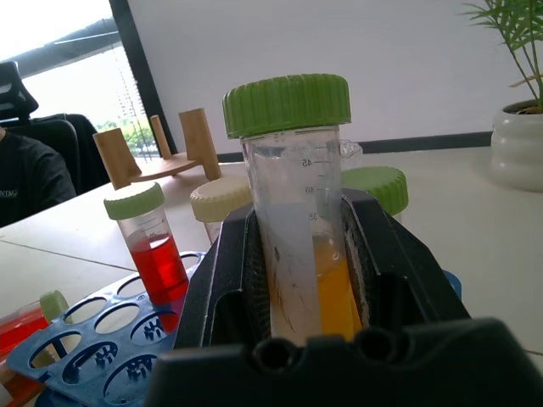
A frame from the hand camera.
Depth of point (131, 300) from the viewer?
22.7cm
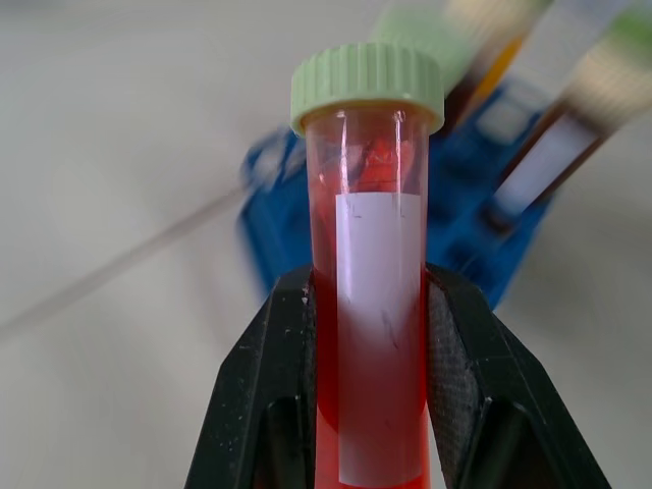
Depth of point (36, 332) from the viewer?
16.9cm
